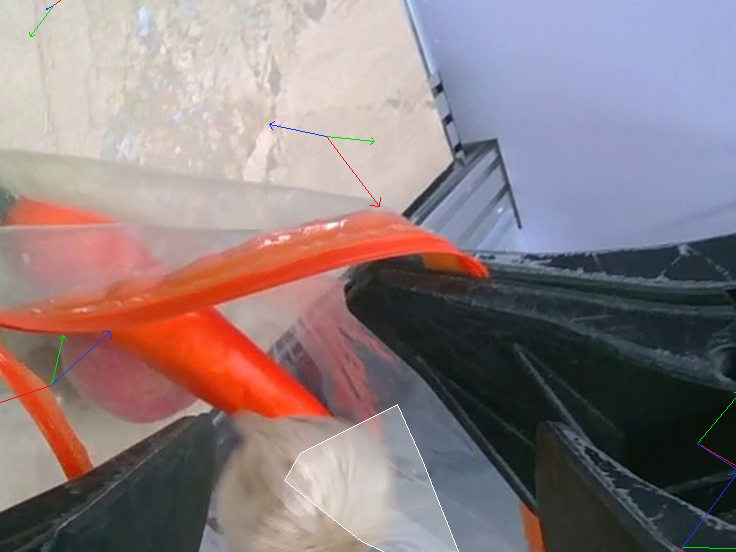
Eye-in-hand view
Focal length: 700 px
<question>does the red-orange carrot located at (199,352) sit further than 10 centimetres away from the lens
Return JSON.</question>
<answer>{"value": true}</answer>
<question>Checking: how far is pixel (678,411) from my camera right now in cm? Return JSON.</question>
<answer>{"value_cm": 14.4}</answer>
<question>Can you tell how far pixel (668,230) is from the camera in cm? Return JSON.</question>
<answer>{"value_cm": 64.8}</answer>
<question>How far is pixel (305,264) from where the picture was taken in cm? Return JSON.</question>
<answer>{"value_cm": 14.7}</answer>
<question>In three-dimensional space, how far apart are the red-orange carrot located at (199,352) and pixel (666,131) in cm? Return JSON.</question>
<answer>{"value_cm": 53.6}</answer>
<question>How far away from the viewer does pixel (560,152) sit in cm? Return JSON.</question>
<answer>{"value_cm": 66.3}</answer>
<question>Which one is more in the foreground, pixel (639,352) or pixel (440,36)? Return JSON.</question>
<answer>{"value": "pixel (639,352)"}</answer>
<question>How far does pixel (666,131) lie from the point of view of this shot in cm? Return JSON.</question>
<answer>{"value_cm": 59.4}</answer>
